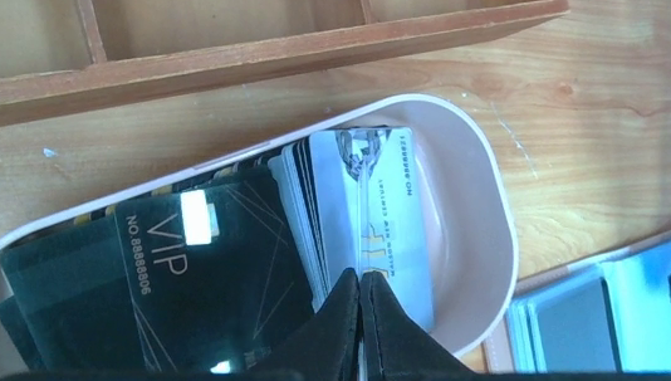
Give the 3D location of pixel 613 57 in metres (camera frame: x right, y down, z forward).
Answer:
(0.152, -0.073, 0.289)

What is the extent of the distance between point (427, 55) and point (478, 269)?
0.098 meters

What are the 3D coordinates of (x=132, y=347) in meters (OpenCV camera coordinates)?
(-0.064, 0.050, 0.172)

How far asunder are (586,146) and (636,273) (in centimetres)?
7.5

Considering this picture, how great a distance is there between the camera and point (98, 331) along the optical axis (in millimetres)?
168

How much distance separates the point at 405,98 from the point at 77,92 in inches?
4.09

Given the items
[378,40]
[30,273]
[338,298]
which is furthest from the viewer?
[378,40]

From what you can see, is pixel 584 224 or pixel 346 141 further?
pixel 584 224

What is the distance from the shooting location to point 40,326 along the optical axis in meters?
0.162

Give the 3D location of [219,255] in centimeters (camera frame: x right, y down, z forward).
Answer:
(-3.9, 2.2, 18.4)

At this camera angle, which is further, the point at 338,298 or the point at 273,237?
the point at 273,237

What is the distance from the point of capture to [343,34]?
18.0 cm

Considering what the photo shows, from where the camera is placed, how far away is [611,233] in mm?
290

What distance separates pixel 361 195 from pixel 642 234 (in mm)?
193

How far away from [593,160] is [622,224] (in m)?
0.042

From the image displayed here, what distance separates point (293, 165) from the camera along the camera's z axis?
0.193 meters

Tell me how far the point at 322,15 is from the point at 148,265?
4.54 inches

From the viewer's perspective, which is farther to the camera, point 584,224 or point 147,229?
point 584,224

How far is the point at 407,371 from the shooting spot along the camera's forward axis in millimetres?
80

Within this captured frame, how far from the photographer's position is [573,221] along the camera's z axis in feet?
0.920

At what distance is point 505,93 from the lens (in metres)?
0.263

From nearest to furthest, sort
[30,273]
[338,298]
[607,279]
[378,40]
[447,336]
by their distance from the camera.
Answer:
[338,298] < [30,273] < [378,40] < [447,336] < [607,279]

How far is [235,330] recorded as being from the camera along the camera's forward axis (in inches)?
7.31
